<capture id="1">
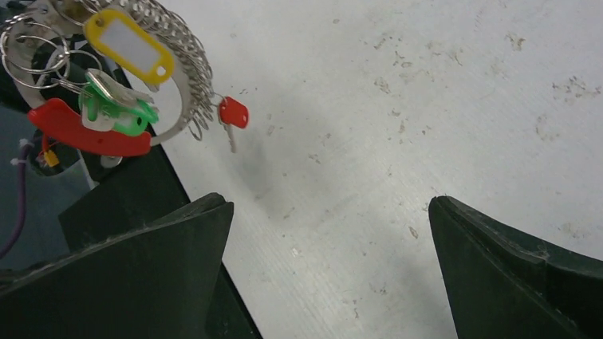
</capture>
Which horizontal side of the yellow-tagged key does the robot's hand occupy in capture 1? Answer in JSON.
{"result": "right"}
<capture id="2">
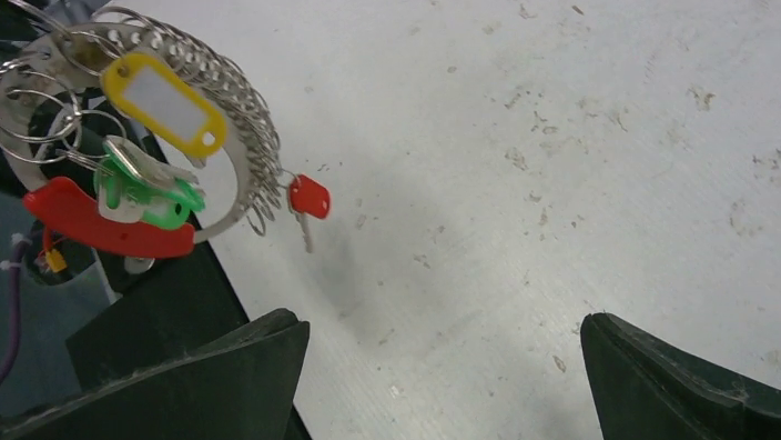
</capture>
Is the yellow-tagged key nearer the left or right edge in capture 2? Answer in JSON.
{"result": "left"}
